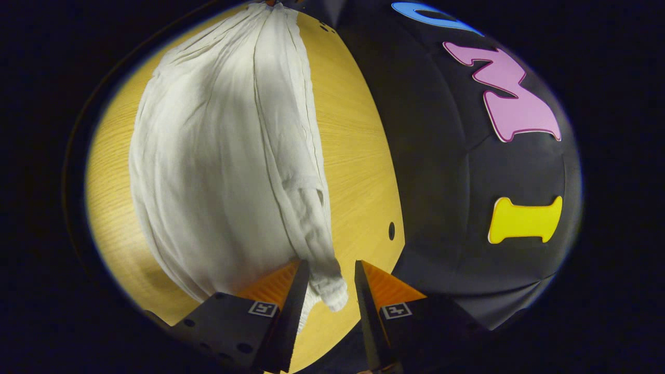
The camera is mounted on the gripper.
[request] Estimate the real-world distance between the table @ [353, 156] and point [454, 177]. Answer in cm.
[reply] ~35.2 cm.
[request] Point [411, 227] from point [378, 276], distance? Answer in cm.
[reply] ~50.3 cm.
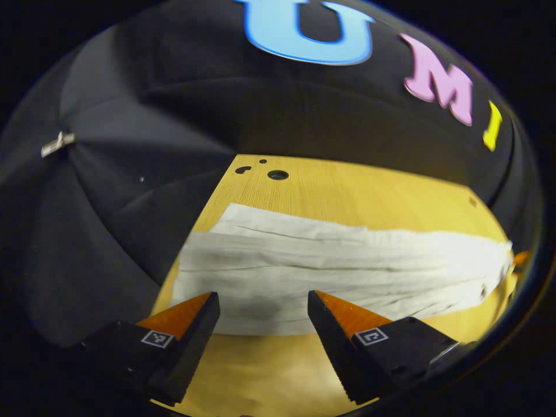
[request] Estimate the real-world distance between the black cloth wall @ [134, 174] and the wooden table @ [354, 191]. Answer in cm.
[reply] ~63.4 cm.
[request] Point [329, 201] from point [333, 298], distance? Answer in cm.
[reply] ~29.8 cm.
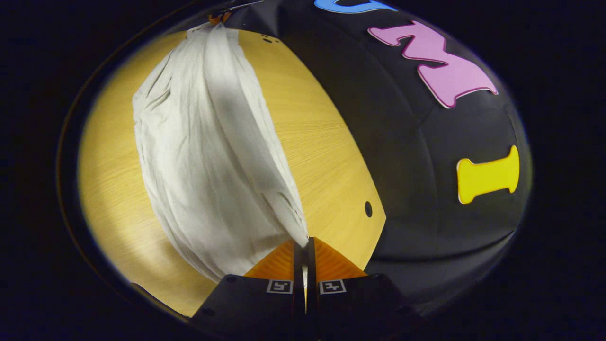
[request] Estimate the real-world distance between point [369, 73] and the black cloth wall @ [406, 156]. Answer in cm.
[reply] ~34.4 cm.
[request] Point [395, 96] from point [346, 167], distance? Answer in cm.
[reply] ~31.4 cm.
